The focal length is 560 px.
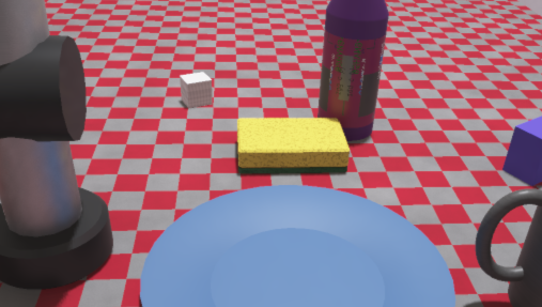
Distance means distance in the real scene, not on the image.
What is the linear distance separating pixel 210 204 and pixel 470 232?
0.702 feet

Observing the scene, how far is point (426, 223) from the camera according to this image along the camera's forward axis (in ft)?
1.515

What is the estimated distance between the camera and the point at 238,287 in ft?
1.267

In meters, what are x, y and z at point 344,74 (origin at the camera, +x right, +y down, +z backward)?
(0.071, -0.076, -0.546)

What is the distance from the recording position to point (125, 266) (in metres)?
0.408

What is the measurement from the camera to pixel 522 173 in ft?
1.710

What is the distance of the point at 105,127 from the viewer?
23.20 inches

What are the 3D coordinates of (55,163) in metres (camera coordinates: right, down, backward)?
(-0.136, 0.007, -0.364)

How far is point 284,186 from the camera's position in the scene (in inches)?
18.78

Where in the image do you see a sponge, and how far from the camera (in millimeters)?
(291, 146), 516 millimeters

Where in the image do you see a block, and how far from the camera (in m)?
[196,90], 0.627 m

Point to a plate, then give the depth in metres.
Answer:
(297,294), 0.381 metres

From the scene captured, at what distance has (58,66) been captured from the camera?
32.7 cm

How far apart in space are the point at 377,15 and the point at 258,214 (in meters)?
0.218

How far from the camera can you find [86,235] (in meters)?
0.385
